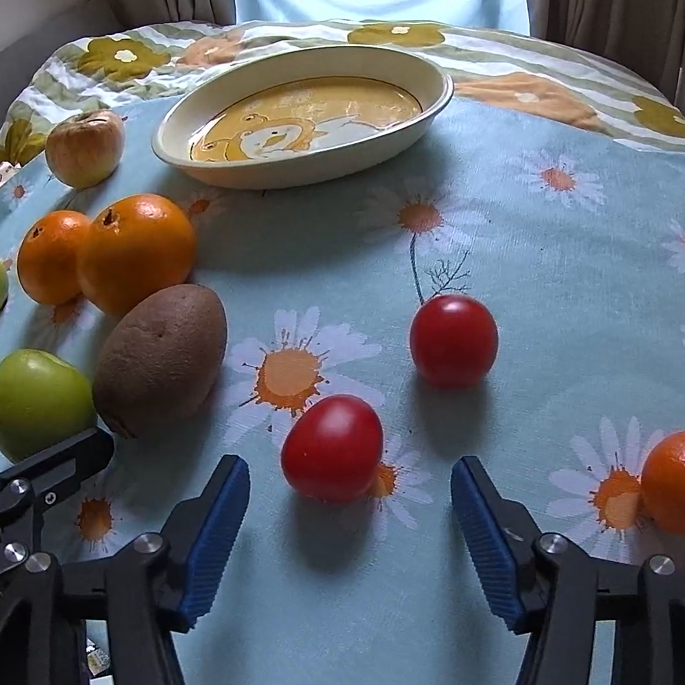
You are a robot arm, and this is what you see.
Q1. please estimate depth for the daisy-printed blue cloth
A. 8 cm
B. 16 cm
C. 29 cm
A1. B

Q2. please estimate depth for the small red tomato at (333,448)
A. 29 cm
B. 11 cm
C. 18 cm
A2. B

Q3. please estimate depth for the bowl
A. 15 cm
B. 24 cm
C. 39 cm
D. 10 cm
A3. B

